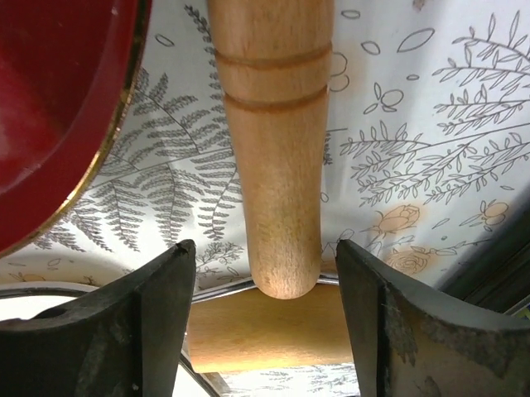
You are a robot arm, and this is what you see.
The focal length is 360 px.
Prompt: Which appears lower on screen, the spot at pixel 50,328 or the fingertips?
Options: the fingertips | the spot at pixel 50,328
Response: the spot at pixel 50,328

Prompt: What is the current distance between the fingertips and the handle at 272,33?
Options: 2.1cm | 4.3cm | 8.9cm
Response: 8.9cm

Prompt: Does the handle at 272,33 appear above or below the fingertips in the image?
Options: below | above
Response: above

